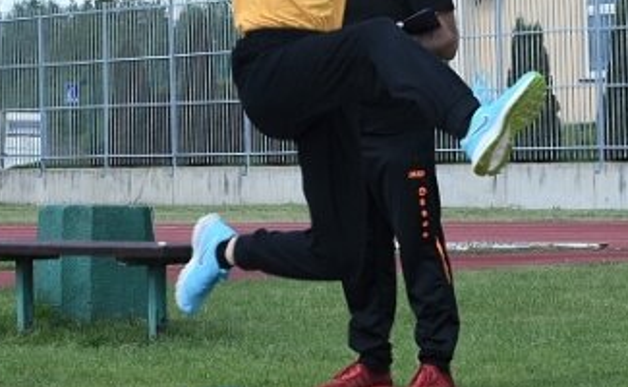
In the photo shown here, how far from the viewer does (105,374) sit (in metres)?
10.4

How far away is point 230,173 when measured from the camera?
37038 millimetres

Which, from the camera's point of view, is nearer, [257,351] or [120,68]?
[257,351]

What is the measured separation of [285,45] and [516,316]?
4.95 meters

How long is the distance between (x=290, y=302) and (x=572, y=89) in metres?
17.3

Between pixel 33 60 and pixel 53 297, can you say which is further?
pixel 33 60

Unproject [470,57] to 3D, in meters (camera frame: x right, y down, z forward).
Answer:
(2.23, -1.94, 33.42)

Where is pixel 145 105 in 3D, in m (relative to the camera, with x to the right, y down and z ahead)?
(-2.73, -1.43, 38.43)

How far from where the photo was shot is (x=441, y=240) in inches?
350

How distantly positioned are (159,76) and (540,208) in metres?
8.28

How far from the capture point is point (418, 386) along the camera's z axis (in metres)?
8.87

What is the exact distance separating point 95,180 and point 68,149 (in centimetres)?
108

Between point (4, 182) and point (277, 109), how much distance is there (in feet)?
110

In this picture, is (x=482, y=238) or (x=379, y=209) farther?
(x=482, y=238)

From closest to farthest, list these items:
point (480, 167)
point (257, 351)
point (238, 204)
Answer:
point (480, 167) < point (257, 351) < point (238, 204)

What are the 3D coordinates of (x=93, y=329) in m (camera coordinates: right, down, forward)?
(-1.17, 0.72, 12.55)

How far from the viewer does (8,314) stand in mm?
14145

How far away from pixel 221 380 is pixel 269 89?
6.01 ft

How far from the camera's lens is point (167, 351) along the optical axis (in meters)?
11.5

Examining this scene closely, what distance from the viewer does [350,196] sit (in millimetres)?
8897

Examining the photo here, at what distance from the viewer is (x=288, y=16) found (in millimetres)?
8609

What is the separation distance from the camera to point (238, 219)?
30230mm

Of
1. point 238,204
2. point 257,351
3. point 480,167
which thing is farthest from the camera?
point 238,204
